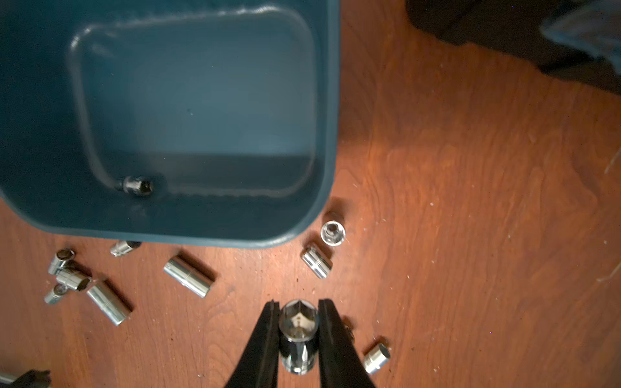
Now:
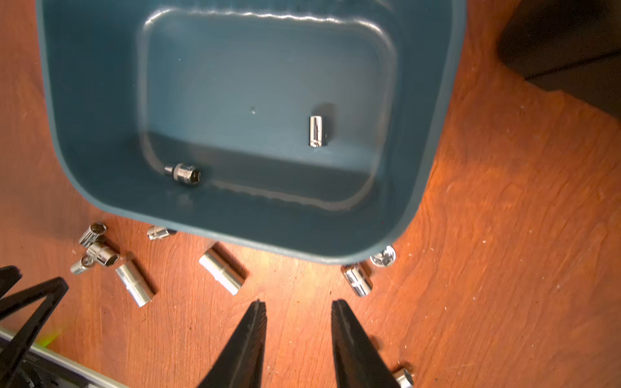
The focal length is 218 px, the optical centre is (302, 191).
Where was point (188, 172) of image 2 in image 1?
[137, 183]
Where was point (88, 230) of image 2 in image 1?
[55, 258]
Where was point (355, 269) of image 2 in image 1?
[312, 251]
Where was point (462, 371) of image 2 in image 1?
[436, 336]
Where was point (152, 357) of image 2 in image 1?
[140, 374]
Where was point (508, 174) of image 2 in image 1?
[441, 134]
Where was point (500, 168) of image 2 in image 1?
[432, 129]
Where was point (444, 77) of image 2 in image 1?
[330, 44]
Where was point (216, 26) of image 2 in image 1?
[140, 36]
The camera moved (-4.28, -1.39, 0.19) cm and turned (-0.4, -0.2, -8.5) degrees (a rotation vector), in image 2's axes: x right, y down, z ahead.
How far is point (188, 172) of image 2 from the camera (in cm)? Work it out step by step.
Same point in image 1: (137, 183)
Lens distortion: small
Corrected for the turn = (137, 183) rotated by (0.4, 0.2, 8.5) degrees = (141, 157)
Disparity in x = 141 - 188 = -47 px
Pixels from centre = 141 - 302 = -161 px
Depth = (focal length * move right - pixels from centre * move ahead) / disparity = (218 * (-4.28) - (-161) * 0.19) / (-47) = (-933.04 - (-30.59)) / (-47) = -902.45 / (-47) = 19.2 cm
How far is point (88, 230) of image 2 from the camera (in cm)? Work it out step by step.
Same point in image 1: (55, 258)
Lens distortion: small
Corrected for the turn = (55, 258) rotated by (0.4, 0.2, 8.5) degrees = (50, 219)
Disparity in x = 50 - 88 = -38 px
Pixels from centre = 50 - 302 = -252 px
Depth = (focal length * move right - pixels from centre * move ahead) / disparity = (218 * (-4.28) - (-252) * 0.19) / (-38) = (-933.04 - (-47.88)) / (-38) = -885.16 / (-38) = 23.3 cm
